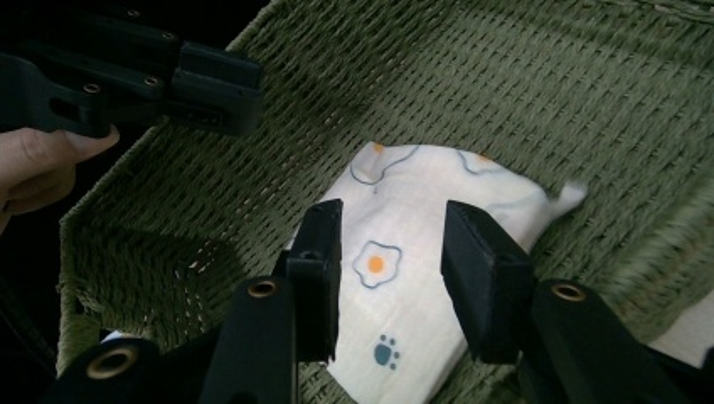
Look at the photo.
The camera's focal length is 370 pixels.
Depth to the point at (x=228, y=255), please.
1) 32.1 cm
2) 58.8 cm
1)

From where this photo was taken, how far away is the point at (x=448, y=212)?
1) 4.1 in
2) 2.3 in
1)

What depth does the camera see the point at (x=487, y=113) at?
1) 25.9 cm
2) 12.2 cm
1)

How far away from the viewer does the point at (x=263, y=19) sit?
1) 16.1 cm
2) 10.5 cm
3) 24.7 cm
3)

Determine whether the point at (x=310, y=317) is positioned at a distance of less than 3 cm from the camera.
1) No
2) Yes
1)

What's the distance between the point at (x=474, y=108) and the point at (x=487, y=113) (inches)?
0.5 in

